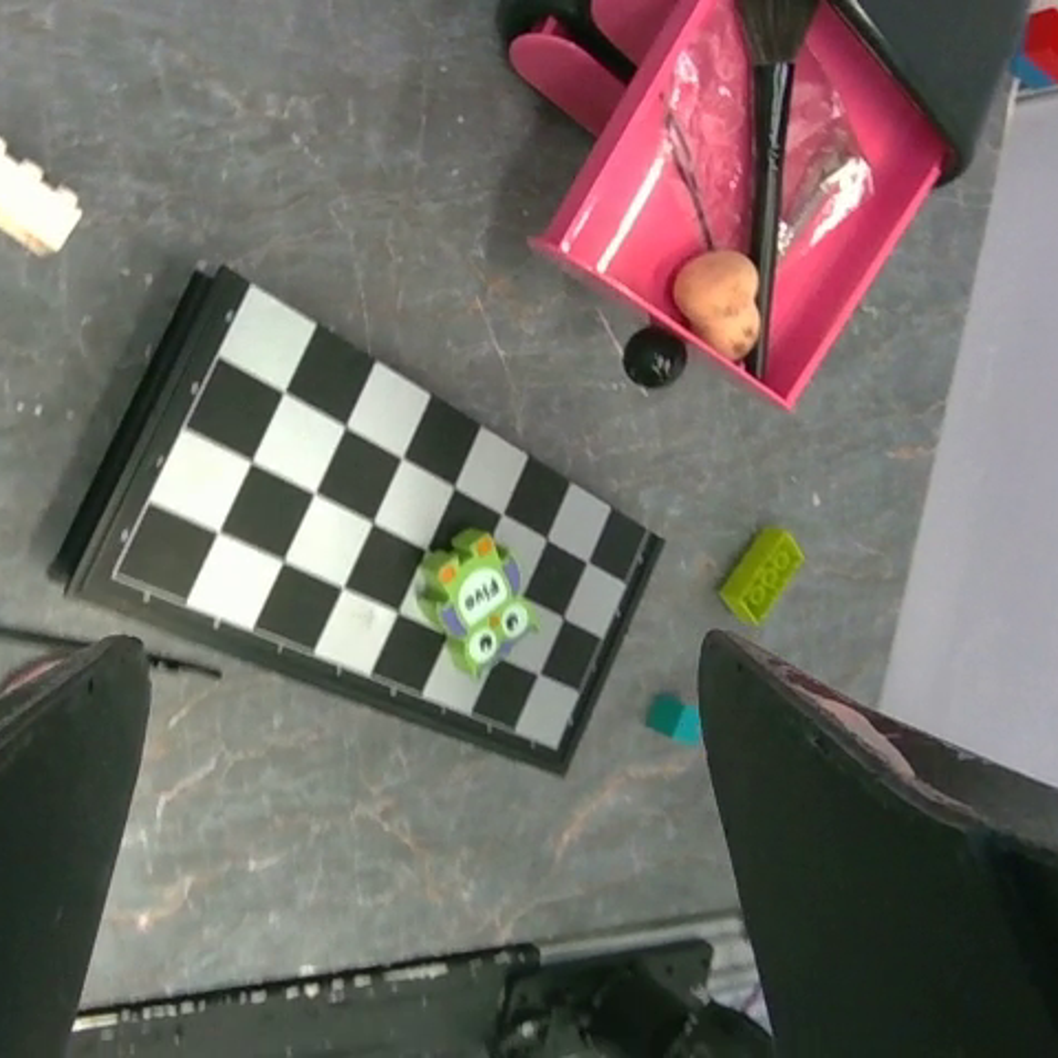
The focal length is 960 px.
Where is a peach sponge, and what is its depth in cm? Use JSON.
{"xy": [717, 298], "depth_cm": 44.1}
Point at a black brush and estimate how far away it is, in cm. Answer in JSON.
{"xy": [768, 155], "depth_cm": 44.6}
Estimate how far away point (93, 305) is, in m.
0.423
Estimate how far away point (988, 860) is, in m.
0.071
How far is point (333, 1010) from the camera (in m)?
0.558
